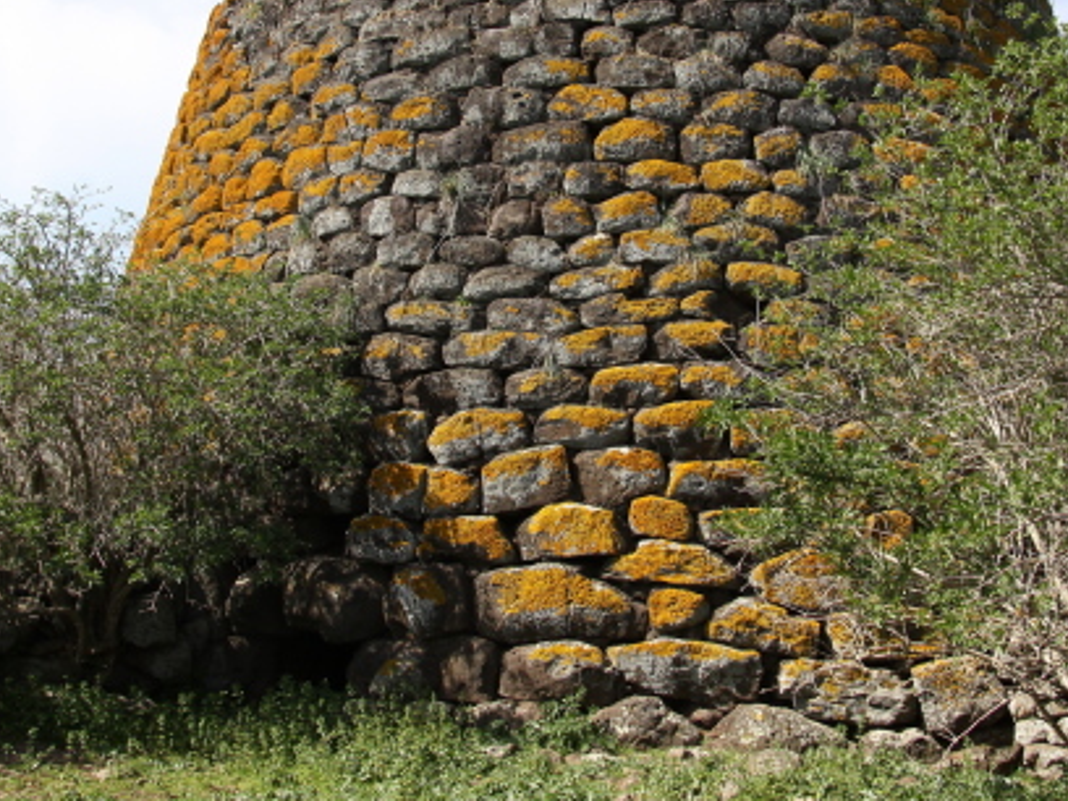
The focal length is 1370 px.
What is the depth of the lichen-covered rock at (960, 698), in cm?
475.0
